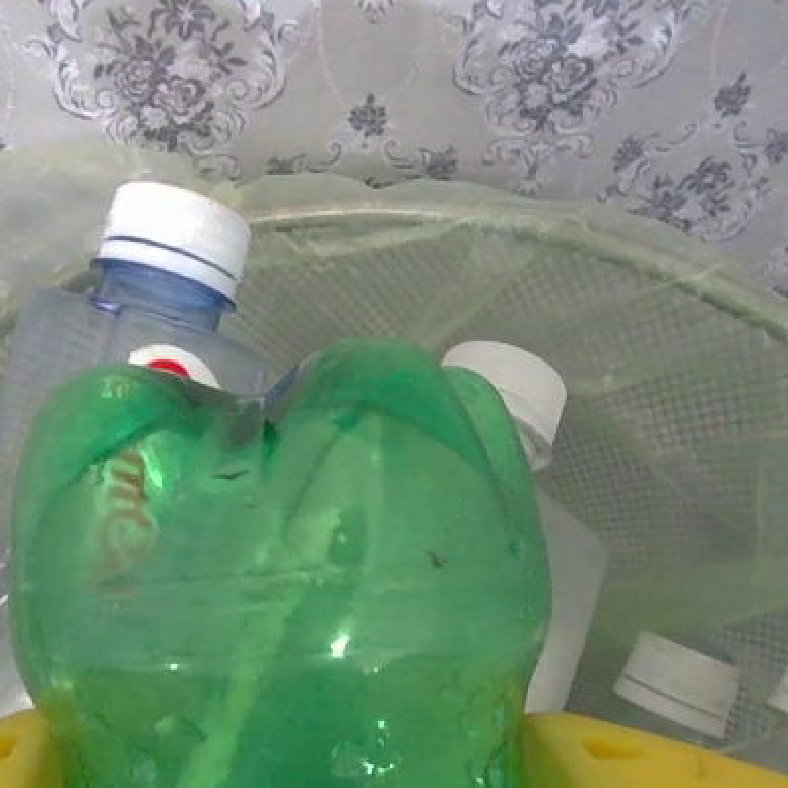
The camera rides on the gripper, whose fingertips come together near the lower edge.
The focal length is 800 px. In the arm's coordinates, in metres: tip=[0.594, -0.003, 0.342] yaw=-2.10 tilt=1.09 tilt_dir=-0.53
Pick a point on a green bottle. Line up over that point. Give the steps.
Green bottle: at (281, 600)
Going straight down, the gripper lands at: (304, 750)
Gap right in the picture: about -0.002 m
Gap up in the picture: about 0.005 m
Picture right, in the arm's axes = (cos(yaw), sin(yaw)) = (cos(-2.10), sin(-2.10)) = (-0.505, -0.863)
Picture up, in the arm's axes = (-sin(yaw), cos(yaw)) = (0.863, -0.505)
Move = gap right * picture right + gap up * picture up = -0.002 * (-0.505, -0.863) + 0.005 * (0.863, -0.505) = (0.005, -0.001) m
Target = tip + move = (0.594, -0.003) + (0.005, -0.001) = (0.599, -0.004) m
Distance to move = sqrt(0.005^2 + (-0.001)^2) = 0.005 m
Lined up before moving (within 0.02 m)? 0.005 < 0.02, so yes
